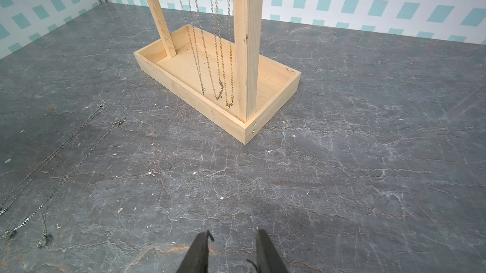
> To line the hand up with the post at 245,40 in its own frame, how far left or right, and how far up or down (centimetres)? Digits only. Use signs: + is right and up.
[1.2, 9.5]
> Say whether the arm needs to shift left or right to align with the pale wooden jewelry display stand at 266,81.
right
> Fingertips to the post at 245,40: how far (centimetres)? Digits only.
16.8
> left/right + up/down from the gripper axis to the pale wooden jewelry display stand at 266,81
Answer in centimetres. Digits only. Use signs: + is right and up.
[6.7, 3.4]
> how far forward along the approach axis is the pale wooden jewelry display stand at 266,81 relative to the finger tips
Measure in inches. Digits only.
12.2
